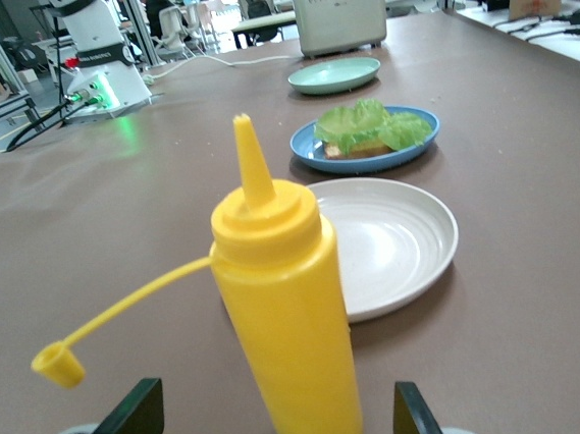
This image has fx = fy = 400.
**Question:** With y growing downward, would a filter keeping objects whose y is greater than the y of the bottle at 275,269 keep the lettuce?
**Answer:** no

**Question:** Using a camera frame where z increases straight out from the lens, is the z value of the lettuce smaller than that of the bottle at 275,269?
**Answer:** no

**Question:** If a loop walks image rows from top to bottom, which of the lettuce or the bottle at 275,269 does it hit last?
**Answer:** the bottle

